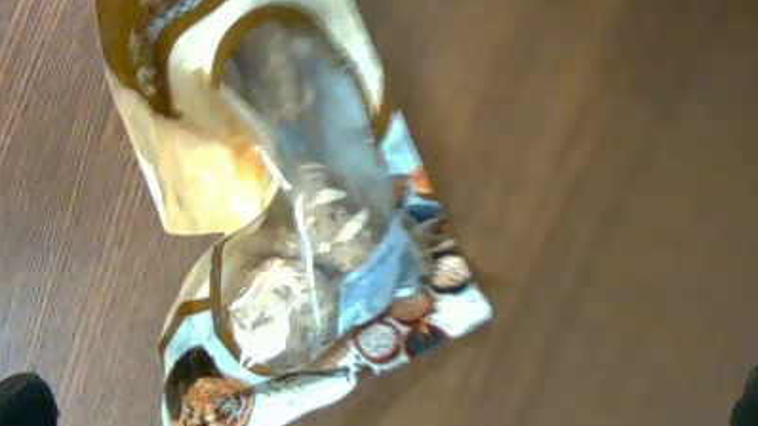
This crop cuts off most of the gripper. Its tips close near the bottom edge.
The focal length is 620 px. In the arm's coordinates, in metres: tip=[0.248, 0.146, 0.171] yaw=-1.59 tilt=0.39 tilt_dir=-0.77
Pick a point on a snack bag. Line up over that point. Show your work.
Snack bag: at (332, 290)
Where the gripper would land: (321, 217)
Offset right in the picture ≈ 0.003 m
Offset up in the picture ≈ -0.027 m
Picture right, in the arm's axes = (cos(yaw), sin(yaw)) = (cos(-1.59), sin(-1.59)) = (-0.019, -1.000)
Picture up, in the arm's axes = (-sin(yaw), cos(yaw)) = (1.000, -0.019)
Move = offset right × picture right + offset up × picture up = 0.003 × (-0.019, -1.000) + (-0.027) × (1.000, -0.019) = (-0.027, -0.002) m
Target = tip + move = (0.248, 0.146) + (-0.027, -0.002) = (0.221, 0.144) m
Length of the move = √((-0.027)² + (-0.002)²) = 0.027 m
Lined up before moving (within 0.02 m)? 0.027 ≥ 0.02, so no
